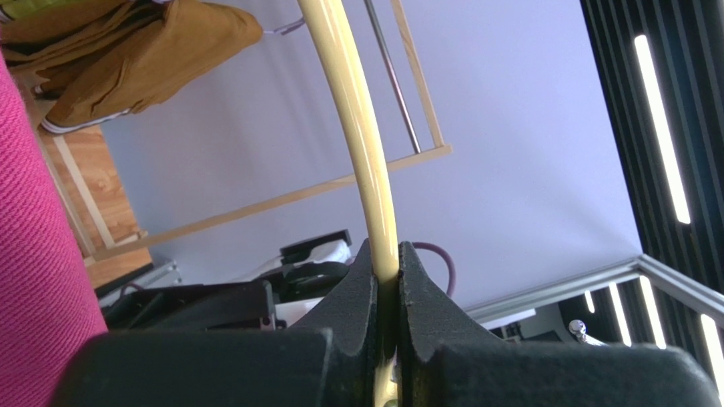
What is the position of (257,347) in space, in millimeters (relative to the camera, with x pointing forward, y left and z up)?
(35, 8, -11)

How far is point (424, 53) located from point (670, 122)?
7.626ft

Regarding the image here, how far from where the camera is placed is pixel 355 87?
0.08 metres

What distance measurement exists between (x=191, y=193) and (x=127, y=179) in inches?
5.30

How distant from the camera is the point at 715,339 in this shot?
2.61 meters

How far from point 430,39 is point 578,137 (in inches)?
13.41

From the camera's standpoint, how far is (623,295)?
12.465ft

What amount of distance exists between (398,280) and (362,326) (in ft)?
0.10

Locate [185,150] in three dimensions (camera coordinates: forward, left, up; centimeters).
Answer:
(88.4, 34.9, 10.6)

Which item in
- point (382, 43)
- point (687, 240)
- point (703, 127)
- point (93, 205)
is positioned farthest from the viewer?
point (687, 240)

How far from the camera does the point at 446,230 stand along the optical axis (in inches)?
33.87

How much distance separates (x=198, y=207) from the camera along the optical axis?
35.55 inches

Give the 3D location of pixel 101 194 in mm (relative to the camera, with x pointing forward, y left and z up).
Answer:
(801, 464, 16)

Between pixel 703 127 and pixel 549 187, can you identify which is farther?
pixel 703 127

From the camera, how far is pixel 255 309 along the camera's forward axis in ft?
0.93

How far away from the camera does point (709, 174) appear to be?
2213 mm

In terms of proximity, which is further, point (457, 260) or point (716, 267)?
point (716, 267)

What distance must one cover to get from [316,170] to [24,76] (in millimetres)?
472

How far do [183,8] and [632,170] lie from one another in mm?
3239

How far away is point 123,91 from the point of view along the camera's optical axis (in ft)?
1.86

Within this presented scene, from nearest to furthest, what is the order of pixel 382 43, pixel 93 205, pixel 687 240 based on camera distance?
pixel 382 43
pixel 93 205
pixel 687 240

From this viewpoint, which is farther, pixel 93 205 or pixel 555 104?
pixel 555 104

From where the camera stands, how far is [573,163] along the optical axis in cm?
81.1
